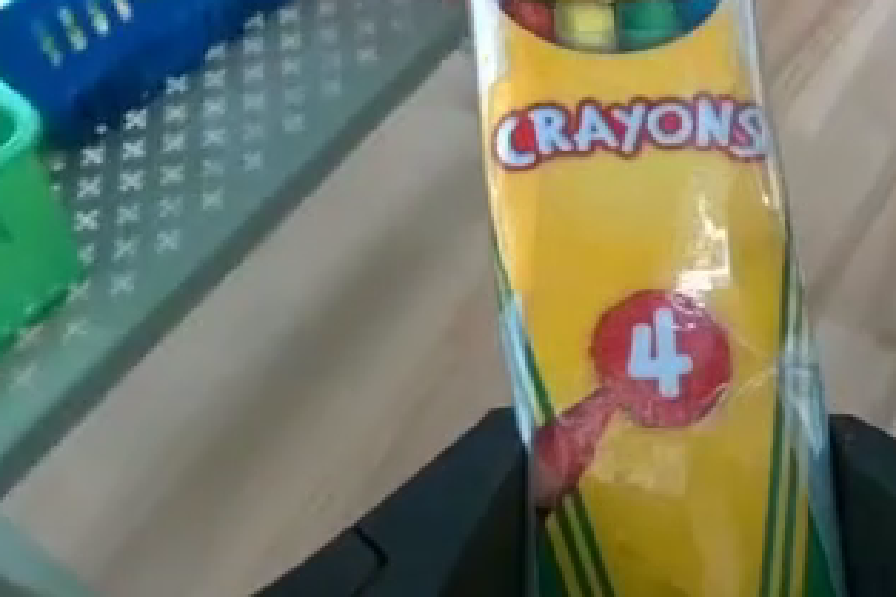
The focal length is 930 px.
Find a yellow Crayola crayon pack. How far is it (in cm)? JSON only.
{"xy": [657, 344], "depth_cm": 9.5}
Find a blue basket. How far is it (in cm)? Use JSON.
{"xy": [112, 18], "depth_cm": 23.8}
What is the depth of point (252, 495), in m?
0.351
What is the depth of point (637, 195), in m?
0.102
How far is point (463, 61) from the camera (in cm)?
45.9
